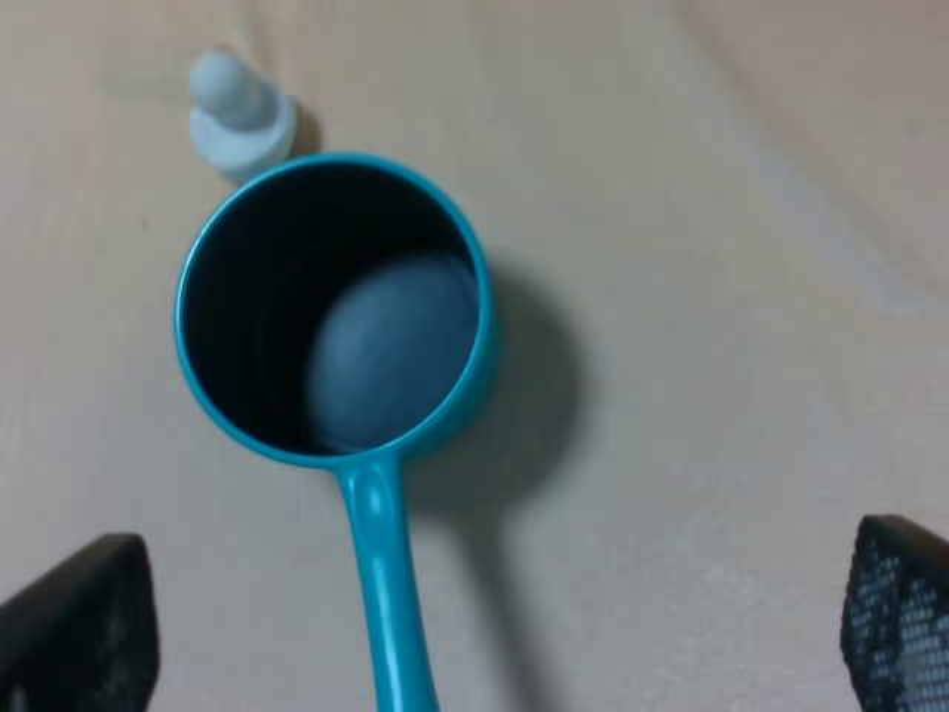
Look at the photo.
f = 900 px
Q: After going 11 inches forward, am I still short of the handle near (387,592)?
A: nope
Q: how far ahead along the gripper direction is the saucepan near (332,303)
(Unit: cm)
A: 25
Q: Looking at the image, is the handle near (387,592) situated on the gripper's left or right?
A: left
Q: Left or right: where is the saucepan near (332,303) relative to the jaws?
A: left
